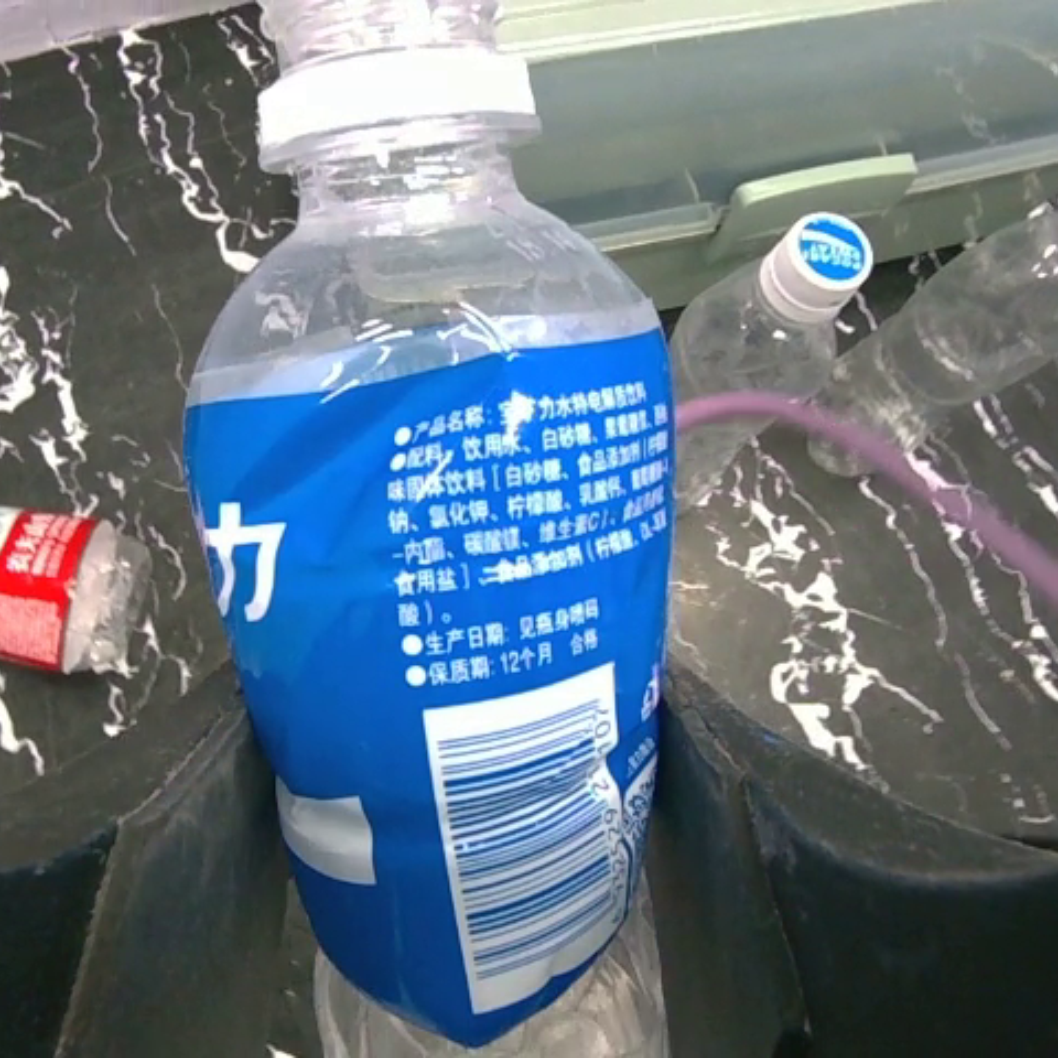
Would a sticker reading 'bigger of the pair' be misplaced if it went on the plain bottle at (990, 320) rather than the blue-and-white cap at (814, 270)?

no

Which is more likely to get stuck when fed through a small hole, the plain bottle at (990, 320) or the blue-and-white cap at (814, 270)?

the plain bottle

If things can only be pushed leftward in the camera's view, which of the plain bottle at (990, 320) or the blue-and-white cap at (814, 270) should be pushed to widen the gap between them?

the blue-and-white cap

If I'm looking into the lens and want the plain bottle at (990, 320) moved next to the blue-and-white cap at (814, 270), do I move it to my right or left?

right

